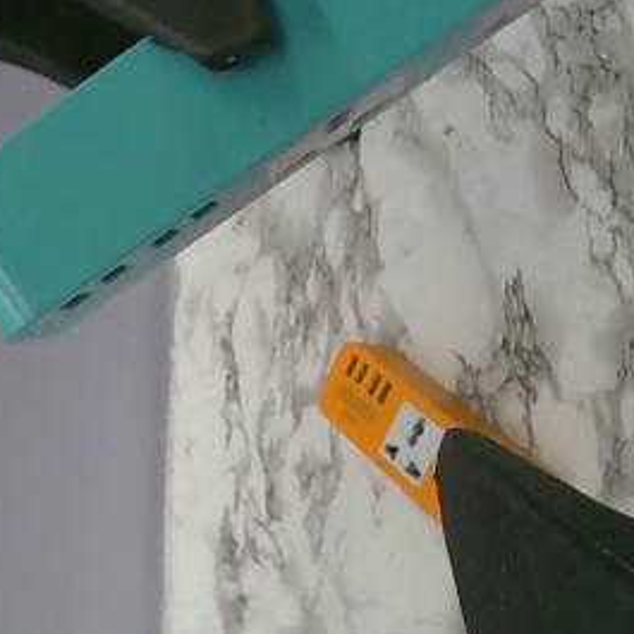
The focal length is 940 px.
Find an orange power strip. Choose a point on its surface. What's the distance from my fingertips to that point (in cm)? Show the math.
Where the fingertips would meet: at (159, 453), depth ≈ 14.9 cm
Orange power strip: at (388, 407), depth ≈ 51.4 cm
Ahead = object depth - fingertip depth = 51.4 - 14.9 = 36.5 cm
Right of the fingertips ≈ 10.9 cm
Down from the fingertips ≈ 2.1 cm
Straight-line distance = √(ahead² + right² + down²) = √(36.5² + 10.9² + 2.1²) = 38.2 cm
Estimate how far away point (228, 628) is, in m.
0.650
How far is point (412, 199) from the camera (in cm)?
56.4
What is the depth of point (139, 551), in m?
0.724
